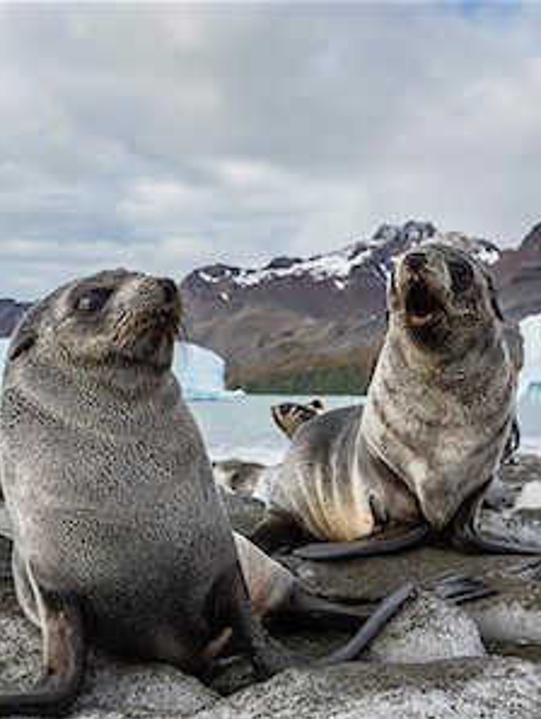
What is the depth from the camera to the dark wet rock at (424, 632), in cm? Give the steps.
Edges: (363, 657), (483, 643)
True span across the view ~ 31.8 cm
Span in pixels = sqrt((483 - 363)**2 + (657 - 643)**2) = 121 px
Focal length ~ 1050 px
Distance from the camera = focal length * true span / span in pixels = 1050 * 31.8 / 121 = 276.0 cm
